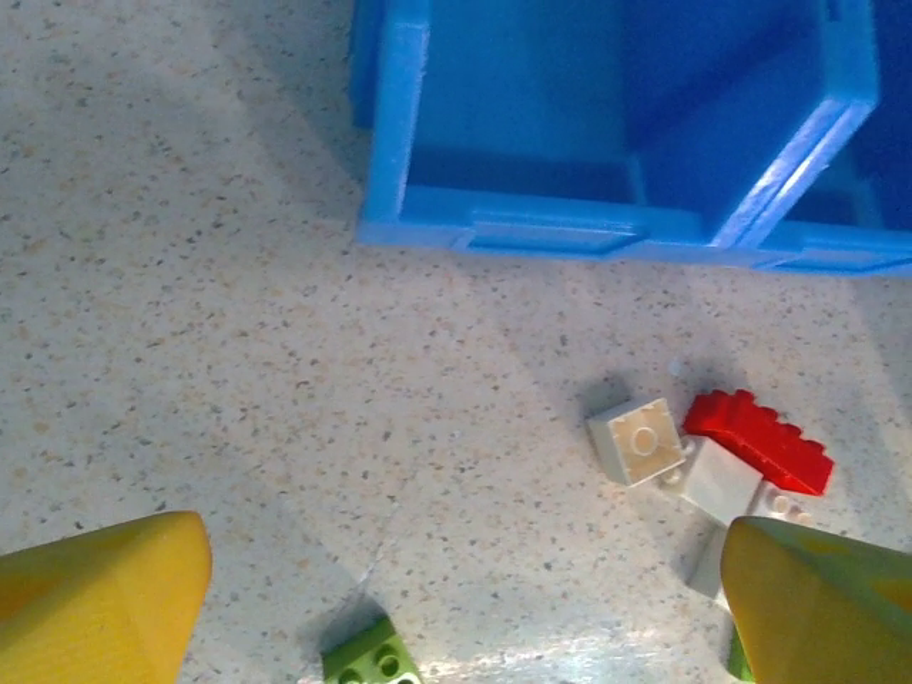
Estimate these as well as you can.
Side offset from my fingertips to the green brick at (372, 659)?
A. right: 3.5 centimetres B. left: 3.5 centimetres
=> B
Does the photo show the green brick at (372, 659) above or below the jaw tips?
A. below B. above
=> A
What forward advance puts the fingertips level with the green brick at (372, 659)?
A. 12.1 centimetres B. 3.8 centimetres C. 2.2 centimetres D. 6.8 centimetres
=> D
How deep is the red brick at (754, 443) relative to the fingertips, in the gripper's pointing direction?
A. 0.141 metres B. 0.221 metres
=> A
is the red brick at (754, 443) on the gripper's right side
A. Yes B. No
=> A
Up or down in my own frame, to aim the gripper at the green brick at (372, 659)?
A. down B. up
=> A
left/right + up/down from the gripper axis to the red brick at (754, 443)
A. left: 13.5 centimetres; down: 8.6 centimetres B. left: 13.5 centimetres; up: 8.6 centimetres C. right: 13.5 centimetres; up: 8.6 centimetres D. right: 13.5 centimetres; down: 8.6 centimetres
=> D
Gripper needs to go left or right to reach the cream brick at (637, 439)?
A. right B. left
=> A
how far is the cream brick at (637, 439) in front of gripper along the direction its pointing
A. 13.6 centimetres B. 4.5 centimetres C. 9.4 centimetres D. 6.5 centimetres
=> A
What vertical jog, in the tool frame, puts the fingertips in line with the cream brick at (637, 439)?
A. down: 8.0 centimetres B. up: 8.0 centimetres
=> A
